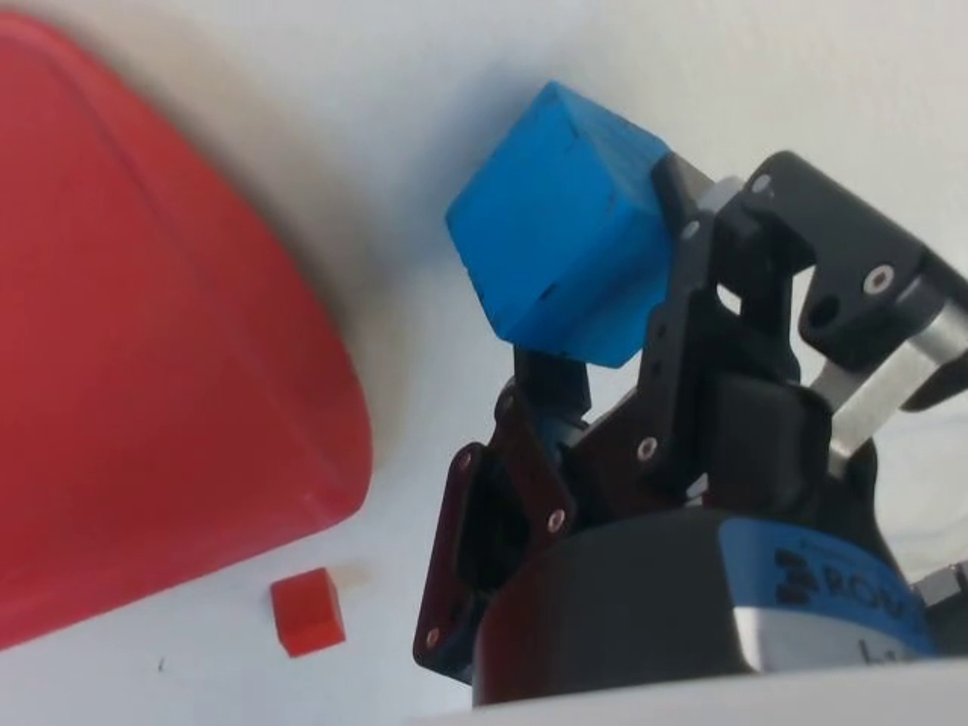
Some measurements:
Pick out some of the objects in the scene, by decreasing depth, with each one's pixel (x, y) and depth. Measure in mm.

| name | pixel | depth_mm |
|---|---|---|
| small red cube | [307, 617] | 458 |
| red plastic container | [177, 404] | 341 |

